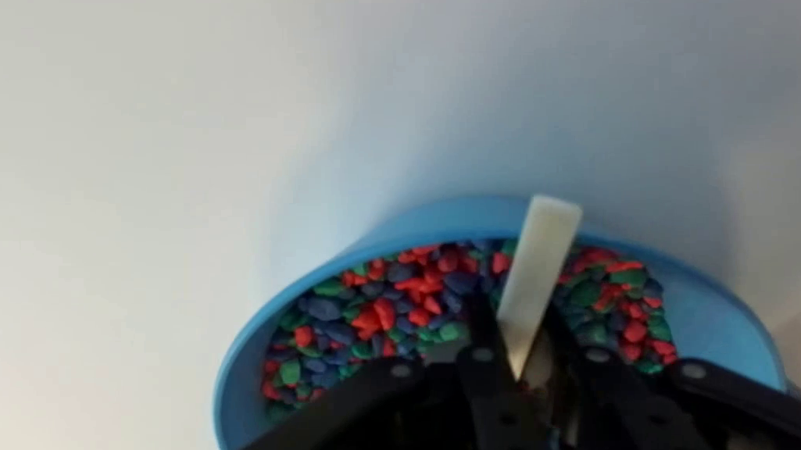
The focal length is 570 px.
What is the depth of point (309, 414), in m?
0.106
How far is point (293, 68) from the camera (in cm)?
17.9
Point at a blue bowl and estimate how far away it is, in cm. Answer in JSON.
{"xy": [709, 319], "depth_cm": 17.2}
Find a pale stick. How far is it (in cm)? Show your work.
Position in the image: (541, 251)
Endpoints: (505, 279), (552, 293)
Size in pixels = sqrt((552 - 505)^2 + (293 - 279)^2) = 49 px
Actual size: about 1.2 cm
Distance = focal length * actual size / size in pixels = 570 * 1.2 / 49 = 14.0 cm
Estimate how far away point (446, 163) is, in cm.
19.6
